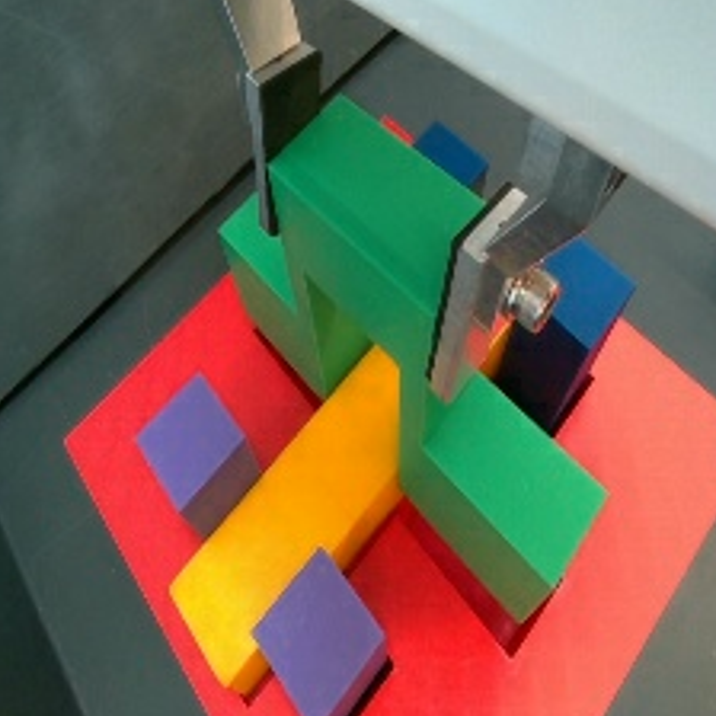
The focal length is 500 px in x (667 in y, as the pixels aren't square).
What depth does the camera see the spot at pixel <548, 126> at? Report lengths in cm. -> Depth: 9.2 cm.
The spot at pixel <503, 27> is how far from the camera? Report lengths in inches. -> 2.6 in from the camera.
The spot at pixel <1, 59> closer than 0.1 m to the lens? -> no
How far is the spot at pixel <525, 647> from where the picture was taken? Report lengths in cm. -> About 19.6 cm.
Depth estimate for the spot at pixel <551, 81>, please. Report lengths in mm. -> The depth is 66 mm.
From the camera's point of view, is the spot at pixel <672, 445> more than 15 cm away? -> yes
